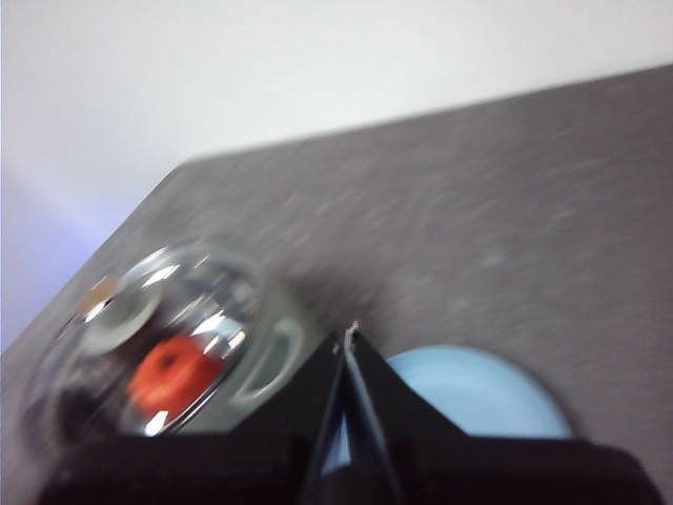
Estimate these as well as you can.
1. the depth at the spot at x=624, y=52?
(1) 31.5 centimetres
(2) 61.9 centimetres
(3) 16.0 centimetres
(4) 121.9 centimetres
(2)
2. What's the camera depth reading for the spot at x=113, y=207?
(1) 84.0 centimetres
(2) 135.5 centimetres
(2)
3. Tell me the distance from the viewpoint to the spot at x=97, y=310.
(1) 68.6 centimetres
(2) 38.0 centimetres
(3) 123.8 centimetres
(2)
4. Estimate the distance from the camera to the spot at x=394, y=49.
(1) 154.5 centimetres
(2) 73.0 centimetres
(2)
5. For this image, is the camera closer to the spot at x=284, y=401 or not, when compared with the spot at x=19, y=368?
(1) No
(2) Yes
(2)
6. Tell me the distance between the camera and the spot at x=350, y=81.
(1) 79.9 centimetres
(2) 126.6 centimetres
(1)
